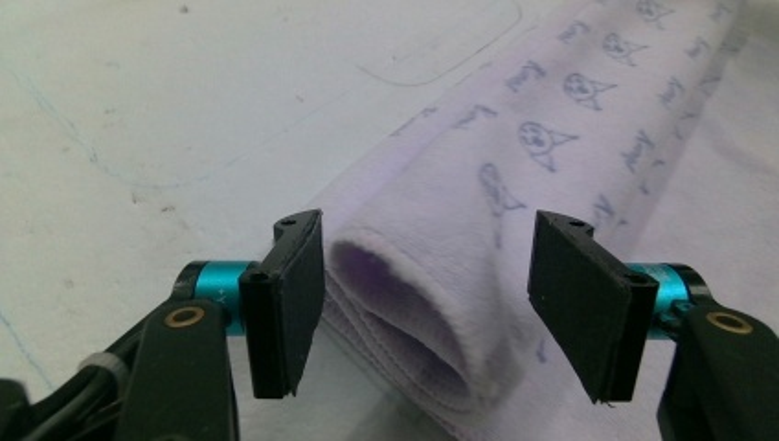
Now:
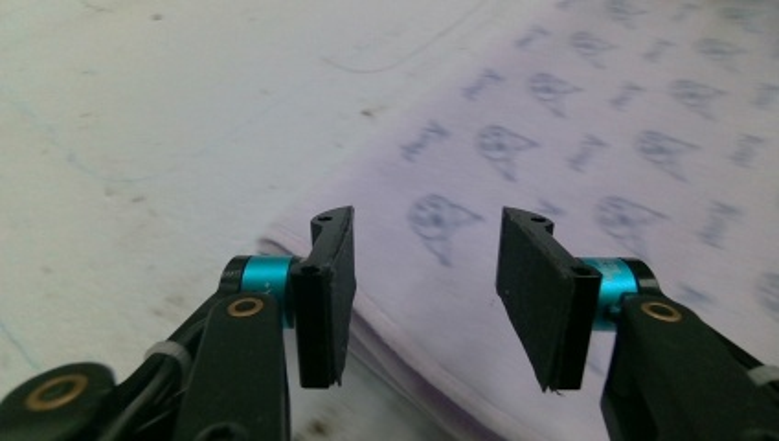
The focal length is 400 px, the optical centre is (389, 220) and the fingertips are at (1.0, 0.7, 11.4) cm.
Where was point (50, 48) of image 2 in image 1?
[69, 36]
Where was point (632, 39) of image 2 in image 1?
[663, 40]
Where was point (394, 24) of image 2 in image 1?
[430, 33]
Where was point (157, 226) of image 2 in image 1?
[188, 240]
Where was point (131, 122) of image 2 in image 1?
[158, 122]
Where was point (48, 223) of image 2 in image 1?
[70, 229]
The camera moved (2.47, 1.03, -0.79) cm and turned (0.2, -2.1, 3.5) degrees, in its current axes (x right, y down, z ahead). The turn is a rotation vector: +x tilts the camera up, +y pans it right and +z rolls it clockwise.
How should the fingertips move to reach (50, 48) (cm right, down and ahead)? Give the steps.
Same point in image 1: (69, 36)
Lens distortion: small
Corrected for the turn = (69, 36) rotated by (-0.2, 2.1, -3.5) degrees = (83, 62)
Shift in x = 83 - 50 = 33 px
Pixels from centre = 83 - 389 = -306 px
Depth = (focal length * move right - pixels from centre * move ahead) / shift = (400 * 2.47 - (-306) * (-0.79)) / 33 = (988 - 241.74) / 33 = 746.26 / 33 = 22.6 cm
Right of the camera ~ -19.4 cm
Down from the camera ~ -9.8 cm
From the fingertips = (right, down, depth) - fingertips = (-19.4, -9.8, 22.6) - (1.0, 0.7, 11.4) = (-20.4, -10.5, 11.2) cm
Between the fingers? no
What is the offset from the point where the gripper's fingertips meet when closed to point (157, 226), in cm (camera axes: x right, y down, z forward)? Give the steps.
Same point in image 1: (188, 240)
Lens distortion: small
Corrected for the turn = (188, 240) rotated by (-0.2, 2.1, -3.5) degrees = (208, 253)
Shift in x = 208 - 157 = 51 px
Pixels from centre = 208 - 389 = -181 px
Depth = (focal length * move right - pixels from centre * move ahead) / shift = (400 * 2.47 - (-181) * (-0.79)) / 51 = (988 - 142.99) / 51 = 845.01 / 51 = 16.6 cm
Right of the camera = (x - centre x) * depth / focal length = (157 - 389) * 16.6 / 400 = -9.6 cm
Down from the camera = (y - centre y) * depth / focal length = (226 - 220) * 16.6 / 400 = 0.2 cm
From the fingertips = (right, down, depth) - fingertips = (-9.6, 0.2, 16.6) - (1.0, 0.7, 11.4) = (-10.6, -0.5, 5.2) cm
Between the fingers? no
